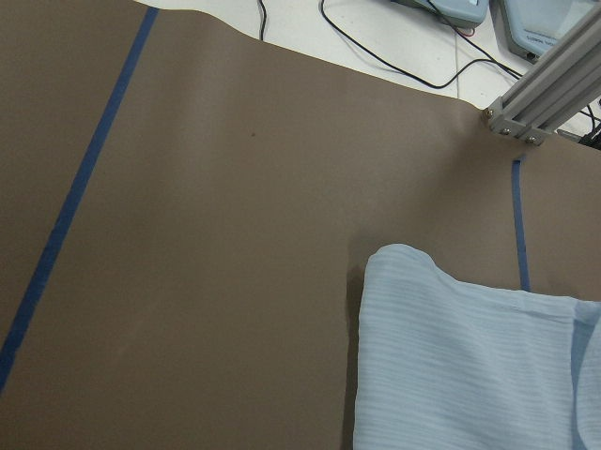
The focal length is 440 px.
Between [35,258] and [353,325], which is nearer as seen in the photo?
[35,258]

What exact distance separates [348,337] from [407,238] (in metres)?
0.108

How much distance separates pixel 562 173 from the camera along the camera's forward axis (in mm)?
483

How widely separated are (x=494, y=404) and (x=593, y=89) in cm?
30.3

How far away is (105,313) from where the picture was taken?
0.979ft

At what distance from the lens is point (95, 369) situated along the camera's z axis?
0.283 meters

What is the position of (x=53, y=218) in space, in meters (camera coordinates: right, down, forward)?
(-0.179, -0.006, 0.314)

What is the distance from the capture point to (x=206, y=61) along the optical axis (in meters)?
0.411

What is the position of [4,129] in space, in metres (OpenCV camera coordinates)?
(-0.226, -0.075, 0.331)

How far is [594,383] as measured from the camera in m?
0.383

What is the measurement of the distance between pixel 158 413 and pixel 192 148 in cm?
20.7

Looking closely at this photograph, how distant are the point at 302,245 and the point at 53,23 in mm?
293

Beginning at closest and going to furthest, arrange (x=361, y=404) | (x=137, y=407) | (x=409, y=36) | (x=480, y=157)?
1. (x=137, y=407)
2. (x=361, y=404)
3. (x=480, y=157)
4. (x=409, y=36)

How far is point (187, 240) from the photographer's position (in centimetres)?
33.5

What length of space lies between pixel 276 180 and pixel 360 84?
0.507 ft

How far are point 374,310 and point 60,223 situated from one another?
0.246 metres

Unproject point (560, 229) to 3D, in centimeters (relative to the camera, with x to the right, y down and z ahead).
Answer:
(26.6, 0.2, 44.7)

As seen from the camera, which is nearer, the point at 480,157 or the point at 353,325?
the point at 353,325

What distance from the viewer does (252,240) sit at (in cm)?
35.0

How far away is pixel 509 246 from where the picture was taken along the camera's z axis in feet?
1.375

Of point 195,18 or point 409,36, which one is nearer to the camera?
point 195,18

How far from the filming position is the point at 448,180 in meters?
0.432

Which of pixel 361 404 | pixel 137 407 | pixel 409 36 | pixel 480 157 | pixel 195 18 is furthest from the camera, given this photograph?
pixel 409 36
